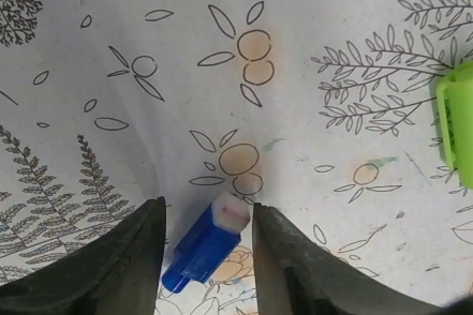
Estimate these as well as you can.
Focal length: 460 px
Question: Which side edge of the image, right or left, would the lime green pen cap at (466,86) reach first if pushed sideways along the shortest route out?
A: right
B: left
Answer: A

Question: With a gradient filter shading the upper part of the frame, which of the dark blue pen cap at (210,239) or the lime green pen cap at (466,86) receives heavier shading?
A: the dark blue pen cap
B: the lime green pen cap
Answer: B

Question: Which direction, right or left, must x grow across the image so that the lime green pen cap at (466,86) gets a larger x than the dark blue pen cap at (210,239)?
A: left
B: right
Answer: B

